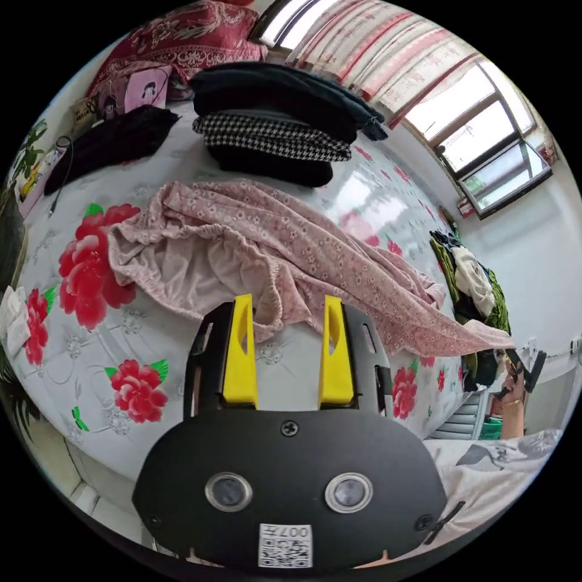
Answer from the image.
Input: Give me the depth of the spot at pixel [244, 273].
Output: Approx. 26.2cm.
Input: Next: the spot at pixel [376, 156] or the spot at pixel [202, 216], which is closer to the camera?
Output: The spot at pixel [202, 216].
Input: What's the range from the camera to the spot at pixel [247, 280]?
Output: Approx. 26.2cm.
